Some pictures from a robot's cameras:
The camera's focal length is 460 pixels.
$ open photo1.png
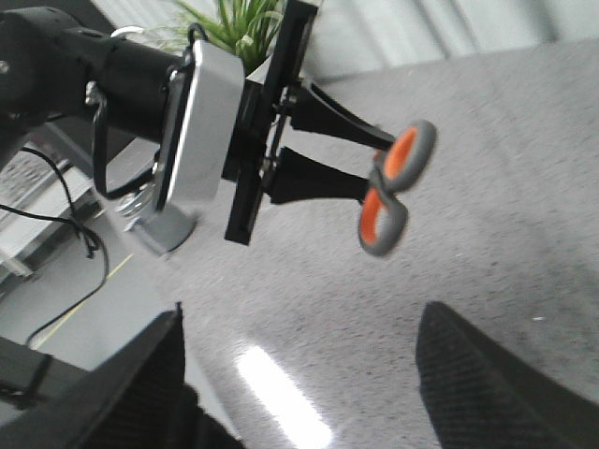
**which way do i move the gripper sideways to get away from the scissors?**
Left

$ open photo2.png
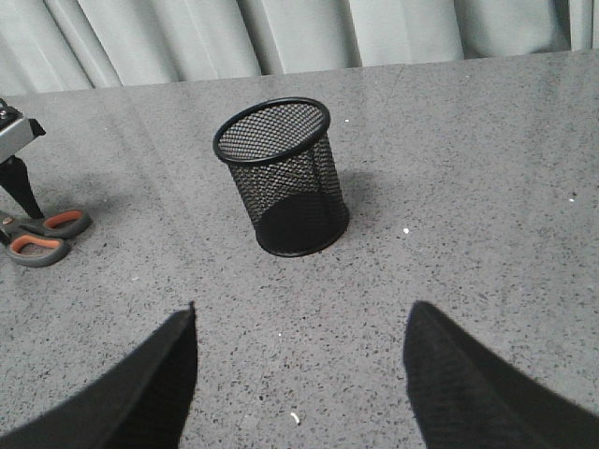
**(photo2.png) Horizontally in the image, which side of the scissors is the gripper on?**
Right

